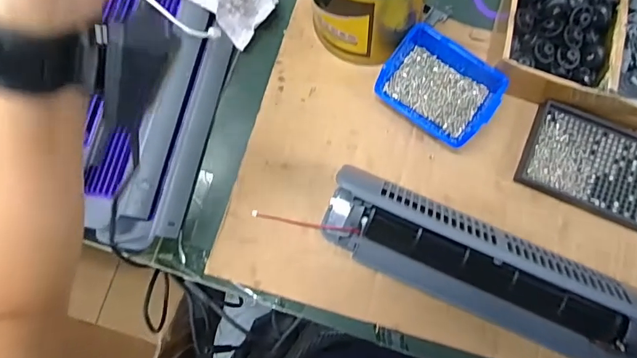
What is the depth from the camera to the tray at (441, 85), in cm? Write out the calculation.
Opposite edges: (391, 54), (490, 119)
Real size across the line of sight ≈ 12.1 cm
Size in pixels = √((490 - 391)² + (119 - 54)²) = 118 px
Focal length ≈ 440 px
Distance from the camera = focal length · real size / size in pixels = 440 · 12.1 / 118 = 45.1 cm
